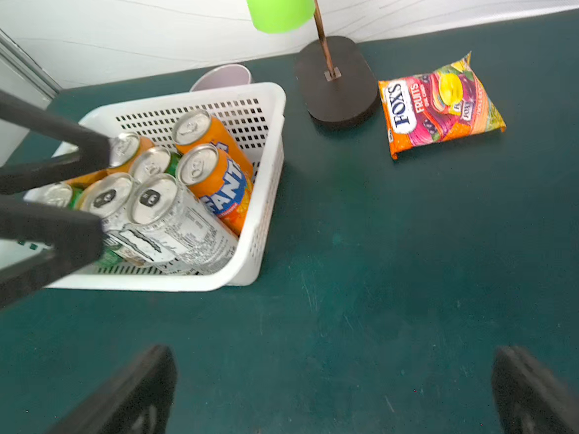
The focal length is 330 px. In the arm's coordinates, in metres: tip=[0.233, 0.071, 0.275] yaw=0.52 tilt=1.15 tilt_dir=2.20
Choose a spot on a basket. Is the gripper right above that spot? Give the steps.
Basket: at (271, 174)
Where the gripper would land: (396, 431)
Offset right in the picture ≈ -0.103 m
Offset up in the picture ≈ 0.212 m
Picture right, in the arm's axes = (cos(yaw), sin(yaw)) = (cos(0.52), sin(0.52)) = (0.868, 0.497)
Picture up, in the arm's axes = (-sin(yaw), cos(yaw)) = (-0.497, 0.868)
Move = offset right · picture right + offset up · picture up = -0.103 · (0.868, 0.497) + 0.212 · (-0.497, 0.868) = (-0.195, 0.133) m
Goal = tip + move = (0.233, 0.071) + (-0.195, 0.133) = (0.038, 0.204) m
Length of the move = √((-0.195)² + 0.133²) = 0.236 m
Lined up (within 0.02 m)? 0.236 ≥ 0.02, so no
